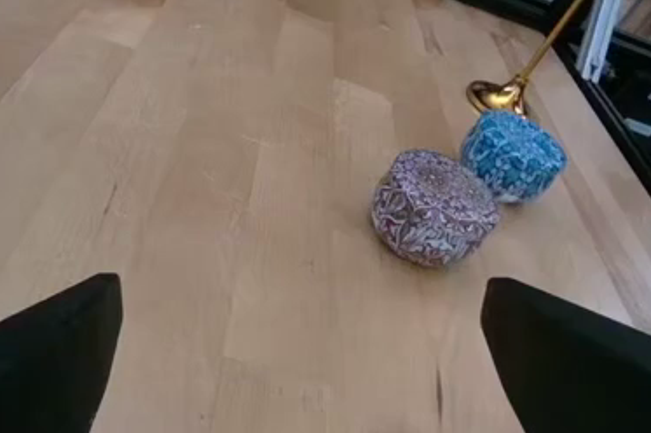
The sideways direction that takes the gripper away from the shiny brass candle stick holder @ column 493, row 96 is left.
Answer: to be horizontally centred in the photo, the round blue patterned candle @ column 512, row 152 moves left.
